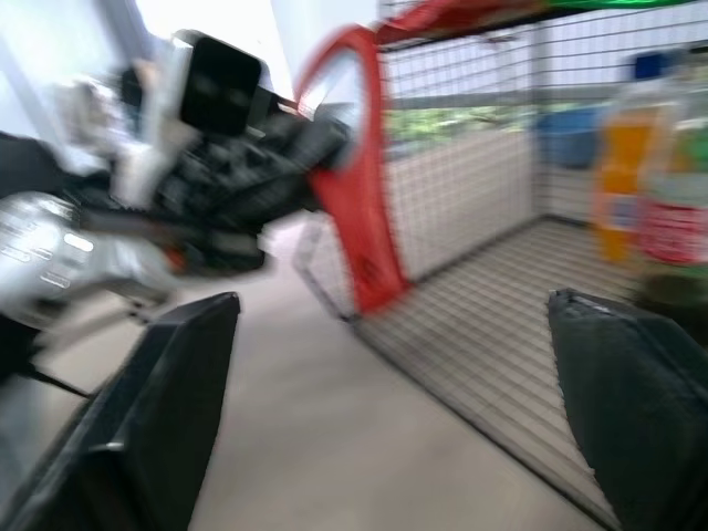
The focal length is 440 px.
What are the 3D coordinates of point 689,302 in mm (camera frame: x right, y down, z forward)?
(188, 21, 236)

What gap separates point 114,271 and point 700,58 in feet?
1.030

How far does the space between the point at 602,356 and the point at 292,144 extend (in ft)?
0.409

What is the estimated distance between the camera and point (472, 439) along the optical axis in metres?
0.245

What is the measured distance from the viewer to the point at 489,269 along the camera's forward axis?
385mm

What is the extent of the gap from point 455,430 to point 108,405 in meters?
0.229

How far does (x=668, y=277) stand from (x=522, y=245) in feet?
0.570

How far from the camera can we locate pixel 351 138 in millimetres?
150

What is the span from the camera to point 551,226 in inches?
16.77

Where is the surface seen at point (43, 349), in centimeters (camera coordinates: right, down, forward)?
(-20.1, 5.6, 28.5)

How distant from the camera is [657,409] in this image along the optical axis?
0.063 m

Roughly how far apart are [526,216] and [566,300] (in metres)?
0.387

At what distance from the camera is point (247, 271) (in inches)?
7.81

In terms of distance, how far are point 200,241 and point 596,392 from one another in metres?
0.153

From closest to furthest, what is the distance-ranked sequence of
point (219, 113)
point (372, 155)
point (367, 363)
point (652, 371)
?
point (652, 371), point (372, 155), point (219, 113), point (367, 363)

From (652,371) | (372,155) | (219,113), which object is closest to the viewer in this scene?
(652,371)

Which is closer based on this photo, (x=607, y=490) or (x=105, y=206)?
(x=607, y=490)

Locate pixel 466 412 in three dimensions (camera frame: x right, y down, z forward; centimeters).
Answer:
(7.2, 8.9, 26.2)

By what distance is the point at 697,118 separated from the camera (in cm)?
21.5

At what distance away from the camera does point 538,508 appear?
0.203 metres

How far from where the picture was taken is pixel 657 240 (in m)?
0.232

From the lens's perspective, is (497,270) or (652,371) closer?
(652,371)

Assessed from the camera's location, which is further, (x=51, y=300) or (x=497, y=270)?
(x=497, y=270)
